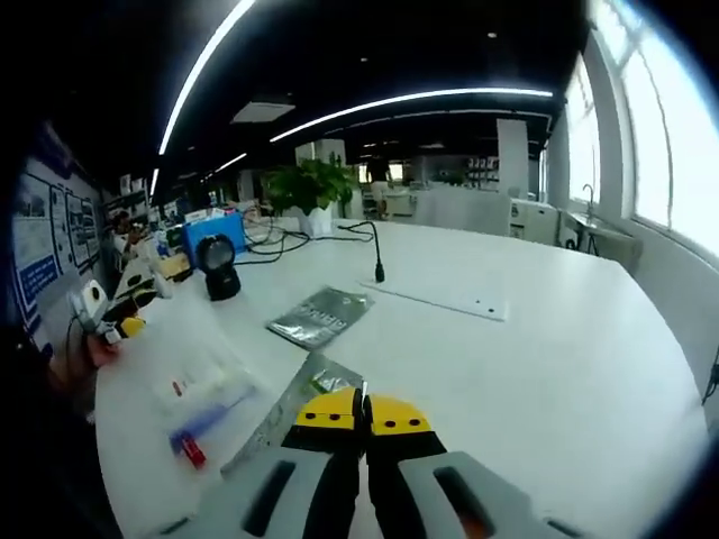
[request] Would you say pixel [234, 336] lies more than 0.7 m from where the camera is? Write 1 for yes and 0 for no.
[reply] 0
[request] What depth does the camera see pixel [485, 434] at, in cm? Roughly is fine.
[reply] The depth is 17 cm.
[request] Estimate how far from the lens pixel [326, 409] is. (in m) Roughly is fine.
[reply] Roughly 0.08 m.
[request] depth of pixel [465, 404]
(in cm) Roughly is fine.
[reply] Close to 20 cm.
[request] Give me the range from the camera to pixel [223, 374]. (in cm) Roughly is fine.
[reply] Its depth is about 24 cm.
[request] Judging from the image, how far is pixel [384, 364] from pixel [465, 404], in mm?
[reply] approx 107 mm
